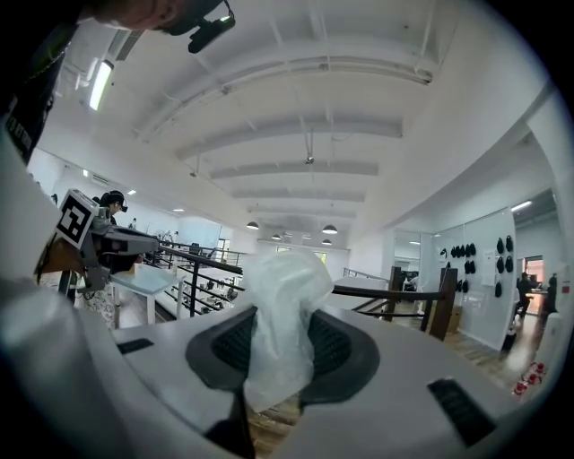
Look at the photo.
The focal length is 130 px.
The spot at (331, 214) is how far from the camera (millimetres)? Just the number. 5750
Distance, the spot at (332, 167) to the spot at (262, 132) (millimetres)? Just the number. 1952
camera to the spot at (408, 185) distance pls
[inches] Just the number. 65.7
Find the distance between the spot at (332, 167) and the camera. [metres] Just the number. 3.276
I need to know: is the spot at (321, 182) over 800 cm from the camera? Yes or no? no
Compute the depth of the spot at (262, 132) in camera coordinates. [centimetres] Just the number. 233.8
